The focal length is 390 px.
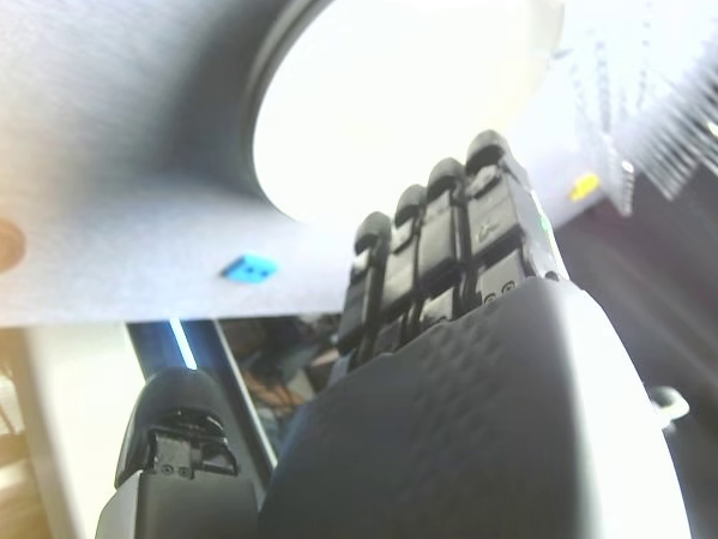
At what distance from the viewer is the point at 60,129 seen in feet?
0.565

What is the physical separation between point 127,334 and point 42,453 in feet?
0.562

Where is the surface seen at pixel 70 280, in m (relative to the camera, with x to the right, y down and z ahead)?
(-0.179, 0.007, 0.252)

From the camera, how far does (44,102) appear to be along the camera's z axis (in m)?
0.160

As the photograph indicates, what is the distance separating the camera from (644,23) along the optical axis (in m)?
0.321

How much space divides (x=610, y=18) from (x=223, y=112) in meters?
0.295

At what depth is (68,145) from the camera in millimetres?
180

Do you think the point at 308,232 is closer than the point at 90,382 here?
Yes

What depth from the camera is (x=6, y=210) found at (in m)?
0.191

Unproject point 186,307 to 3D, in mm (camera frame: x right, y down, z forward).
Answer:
(-152, 34, 355)

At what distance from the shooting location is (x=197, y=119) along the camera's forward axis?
20.2cm

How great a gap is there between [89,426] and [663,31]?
73.8cm

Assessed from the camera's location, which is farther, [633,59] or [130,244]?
[633,59]

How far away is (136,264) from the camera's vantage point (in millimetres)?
273

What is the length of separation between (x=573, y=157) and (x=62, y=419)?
720mm

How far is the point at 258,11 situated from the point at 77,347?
0.517 m

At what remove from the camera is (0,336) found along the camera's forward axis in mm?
532

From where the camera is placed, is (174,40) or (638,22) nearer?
(174,40)

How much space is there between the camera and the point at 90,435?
478mm

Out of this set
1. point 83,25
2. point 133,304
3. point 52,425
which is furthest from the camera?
point 52,425

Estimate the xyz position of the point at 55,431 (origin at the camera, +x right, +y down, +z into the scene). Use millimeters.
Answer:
(-358, 191, 470)

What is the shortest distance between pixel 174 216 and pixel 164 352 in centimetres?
40.7

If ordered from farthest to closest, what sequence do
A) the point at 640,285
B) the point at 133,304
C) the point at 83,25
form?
the point at 640,285 → the point at 133,304 → the point at 83,25
